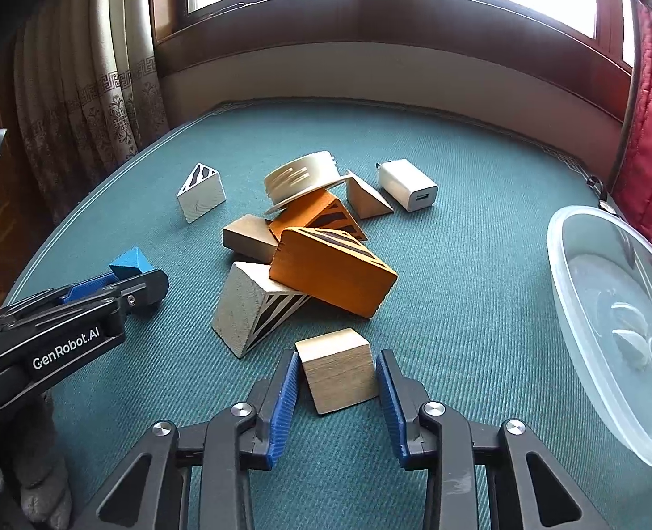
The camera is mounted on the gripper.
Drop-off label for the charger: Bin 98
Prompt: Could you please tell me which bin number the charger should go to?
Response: Bin 98

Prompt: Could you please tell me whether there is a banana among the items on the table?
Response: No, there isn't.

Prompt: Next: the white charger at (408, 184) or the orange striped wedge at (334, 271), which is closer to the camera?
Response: orange striped wedge

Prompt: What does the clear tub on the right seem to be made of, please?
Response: Clear plastic

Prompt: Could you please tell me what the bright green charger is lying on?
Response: The charger is white, not bright green, and it is lying on the teal surface.

